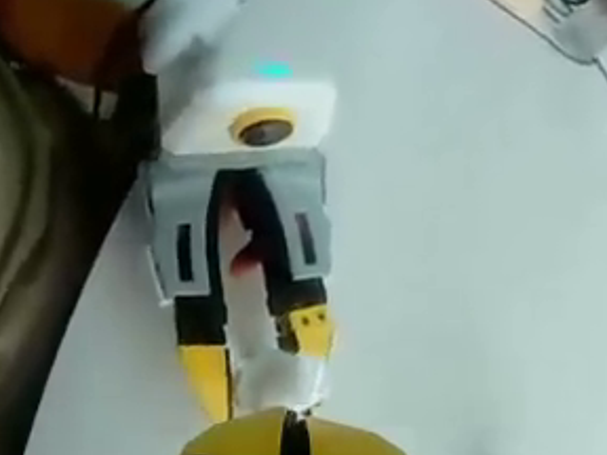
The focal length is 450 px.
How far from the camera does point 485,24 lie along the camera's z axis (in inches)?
19.91

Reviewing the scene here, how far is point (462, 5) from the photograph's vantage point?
0.502 meters

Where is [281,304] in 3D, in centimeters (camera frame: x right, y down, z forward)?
(-1.1, 3.7, 21.3)

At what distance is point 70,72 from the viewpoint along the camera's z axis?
0.303m

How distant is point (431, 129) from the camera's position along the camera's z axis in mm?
378

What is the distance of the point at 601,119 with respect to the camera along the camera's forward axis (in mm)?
545

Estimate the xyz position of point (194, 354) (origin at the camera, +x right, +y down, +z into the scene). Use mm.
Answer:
(-48, 56, 188)

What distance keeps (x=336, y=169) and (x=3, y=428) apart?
0.291 metres

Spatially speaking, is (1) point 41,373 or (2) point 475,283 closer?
(1) point 41,373

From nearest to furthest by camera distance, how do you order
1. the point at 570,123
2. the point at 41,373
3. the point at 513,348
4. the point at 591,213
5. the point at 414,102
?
the point at 41,373 → the point at 513,348 → the point at 414,102 → the point at 591,213 → the point at 570,123

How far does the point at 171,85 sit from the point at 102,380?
0.509 ft

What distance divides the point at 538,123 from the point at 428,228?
247mm

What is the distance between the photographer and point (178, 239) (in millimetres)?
200

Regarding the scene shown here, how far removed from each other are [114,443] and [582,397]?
374 millimetres

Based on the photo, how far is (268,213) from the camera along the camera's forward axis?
0.727 feet

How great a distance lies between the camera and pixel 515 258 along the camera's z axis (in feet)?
1.174

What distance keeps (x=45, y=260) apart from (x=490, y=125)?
406 millimetres

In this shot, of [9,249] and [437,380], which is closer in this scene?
[9,249]

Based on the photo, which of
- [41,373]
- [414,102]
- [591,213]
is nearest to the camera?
[41,373]

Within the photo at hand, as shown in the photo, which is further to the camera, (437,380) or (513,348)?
(513,348)

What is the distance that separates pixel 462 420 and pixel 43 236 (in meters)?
0.304

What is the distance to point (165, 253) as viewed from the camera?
19.6 cm

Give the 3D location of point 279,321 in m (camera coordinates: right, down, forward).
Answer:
(-0.012, 0.046, 0.216)
